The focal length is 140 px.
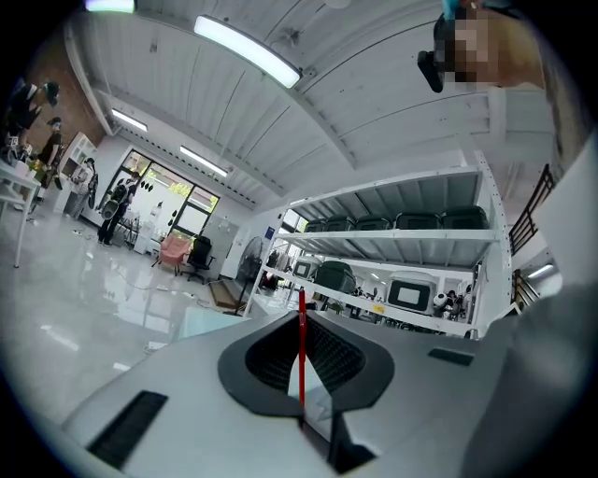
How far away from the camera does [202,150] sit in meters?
2.67

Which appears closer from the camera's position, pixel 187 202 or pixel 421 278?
pixel 421 278

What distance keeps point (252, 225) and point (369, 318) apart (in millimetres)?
4229

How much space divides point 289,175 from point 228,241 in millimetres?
2589

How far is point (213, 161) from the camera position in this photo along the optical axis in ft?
9.93

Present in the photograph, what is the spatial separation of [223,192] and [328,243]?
4075mm

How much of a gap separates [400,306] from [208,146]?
12.083 feet

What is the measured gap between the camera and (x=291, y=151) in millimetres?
2185

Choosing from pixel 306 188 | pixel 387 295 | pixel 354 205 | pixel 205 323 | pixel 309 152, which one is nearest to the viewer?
pixel 205 323

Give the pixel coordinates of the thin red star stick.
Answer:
(302, 351)

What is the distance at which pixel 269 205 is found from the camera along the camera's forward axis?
4.00 m

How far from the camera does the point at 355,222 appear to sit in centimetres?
116.0

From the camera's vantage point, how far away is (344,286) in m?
1.08

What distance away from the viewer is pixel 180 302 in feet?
5.67

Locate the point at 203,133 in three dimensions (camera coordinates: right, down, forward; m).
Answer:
(-1.931, -2.156, 2.103)

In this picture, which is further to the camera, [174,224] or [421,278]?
[174,224]

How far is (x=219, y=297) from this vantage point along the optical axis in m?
2.49

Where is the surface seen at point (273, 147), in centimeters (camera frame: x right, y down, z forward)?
(-45.9, -162.6, 221.0)
